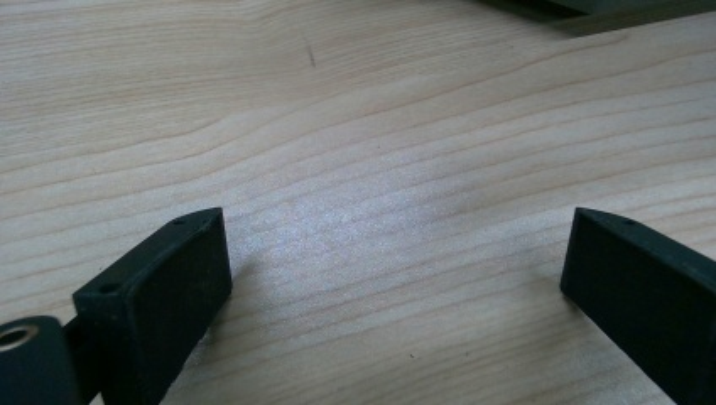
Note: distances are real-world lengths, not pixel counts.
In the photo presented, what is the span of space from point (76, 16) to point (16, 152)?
7.8cm

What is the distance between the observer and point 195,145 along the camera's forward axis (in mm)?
143

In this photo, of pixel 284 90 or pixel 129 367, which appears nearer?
pixel 129 367

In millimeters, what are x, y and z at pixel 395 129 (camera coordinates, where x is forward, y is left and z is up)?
(153, -16, 31)

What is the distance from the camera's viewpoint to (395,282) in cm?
12.3

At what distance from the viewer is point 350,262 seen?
12.7cm

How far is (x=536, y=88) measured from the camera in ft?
0.55

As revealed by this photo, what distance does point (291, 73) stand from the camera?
16.3cm

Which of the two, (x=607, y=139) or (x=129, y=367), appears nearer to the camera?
(x=129, y=367)

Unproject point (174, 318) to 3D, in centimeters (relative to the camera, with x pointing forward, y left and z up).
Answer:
(7.2, 3.6, -2.3)

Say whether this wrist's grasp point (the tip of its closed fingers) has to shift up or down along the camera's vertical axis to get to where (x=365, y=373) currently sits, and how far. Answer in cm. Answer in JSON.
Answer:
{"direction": "down", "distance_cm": 4.3}

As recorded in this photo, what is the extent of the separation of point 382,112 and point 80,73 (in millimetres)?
131

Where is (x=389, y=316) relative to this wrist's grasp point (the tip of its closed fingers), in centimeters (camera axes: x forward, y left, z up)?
(0.4, 0.0, -2.9)

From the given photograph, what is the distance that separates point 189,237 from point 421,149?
99 mm

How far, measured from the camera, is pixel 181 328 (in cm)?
7.5

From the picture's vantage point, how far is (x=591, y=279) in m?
0.09

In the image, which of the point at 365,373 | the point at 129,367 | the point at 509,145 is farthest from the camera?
the point at 509,145

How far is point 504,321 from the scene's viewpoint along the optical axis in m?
0.12

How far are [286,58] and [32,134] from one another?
10.5 centimetres

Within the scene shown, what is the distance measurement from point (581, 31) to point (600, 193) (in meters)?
0.09

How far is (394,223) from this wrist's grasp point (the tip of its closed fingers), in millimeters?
22

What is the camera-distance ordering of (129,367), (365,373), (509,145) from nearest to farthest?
(129,367) < (365,373) < (509,145)

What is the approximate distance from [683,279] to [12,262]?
181 millimetres

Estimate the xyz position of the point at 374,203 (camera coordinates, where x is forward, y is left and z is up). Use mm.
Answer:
(139, -6, 0)

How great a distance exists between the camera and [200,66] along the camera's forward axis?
0.16 meters

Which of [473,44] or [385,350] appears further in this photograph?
[473,44]

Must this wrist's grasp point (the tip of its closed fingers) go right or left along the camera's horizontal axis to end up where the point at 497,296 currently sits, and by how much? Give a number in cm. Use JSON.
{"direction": "right", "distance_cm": 3.7}
